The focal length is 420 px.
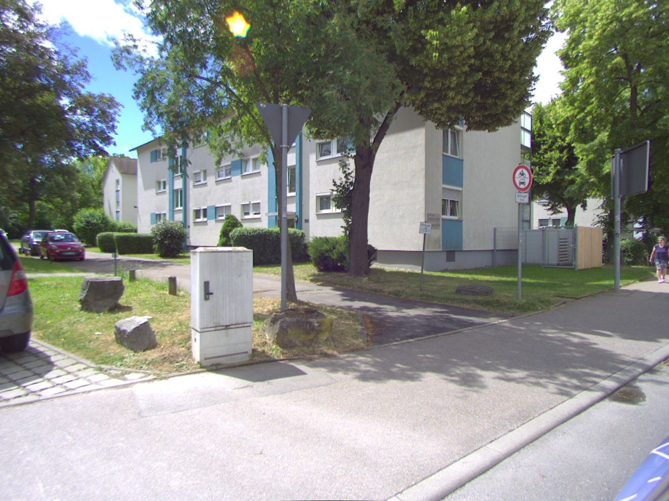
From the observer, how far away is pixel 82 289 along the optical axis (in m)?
7.03

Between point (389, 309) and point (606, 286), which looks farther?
point (606, 286)

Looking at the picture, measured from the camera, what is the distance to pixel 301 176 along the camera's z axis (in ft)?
71.4

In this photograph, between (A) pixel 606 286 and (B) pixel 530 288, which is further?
(A) pixel 606 286

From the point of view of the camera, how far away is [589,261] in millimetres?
19257

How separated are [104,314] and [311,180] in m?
15.5

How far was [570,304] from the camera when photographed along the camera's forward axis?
9.28 meters

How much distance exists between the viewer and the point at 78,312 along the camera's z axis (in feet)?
21.9

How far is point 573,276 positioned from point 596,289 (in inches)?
152

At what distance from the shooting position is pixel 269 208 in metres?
23.7

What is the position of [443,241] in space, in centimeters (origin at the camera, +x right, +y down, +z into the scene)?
(453, -36, 1737)

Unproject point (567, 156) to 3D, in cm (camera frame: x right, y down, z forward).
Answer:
(1674, -653, 2987)

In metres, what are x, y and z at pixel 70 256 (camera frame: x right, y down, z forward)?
(-13.50, 0.32, 21.17)

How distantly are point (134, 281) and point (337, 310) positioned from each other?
586 cm

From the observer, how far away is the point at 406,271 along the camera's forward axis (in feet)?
50.8

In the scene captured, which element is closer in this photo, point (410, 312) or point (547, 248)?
point (410, 312)

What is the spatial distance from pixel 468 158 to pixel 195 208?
2033 cm

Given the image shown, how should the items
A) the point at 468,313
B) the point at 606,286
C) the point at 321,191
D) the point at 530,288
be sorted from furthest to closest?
the point at 321,191, the point at 606,286, the point at 530,288, the point at 468,313

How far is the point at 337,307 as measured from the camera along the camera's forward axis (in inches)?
320

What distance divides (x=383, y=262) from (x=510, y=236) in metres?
8.30

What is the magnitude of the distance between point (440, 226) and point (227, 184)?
1555cm

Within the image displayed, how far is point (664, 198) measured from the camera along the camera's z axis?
30845 millimetres

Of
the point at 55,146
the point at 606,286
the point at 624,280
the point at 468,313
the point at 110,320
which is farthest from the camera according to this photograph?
the point at 55,146
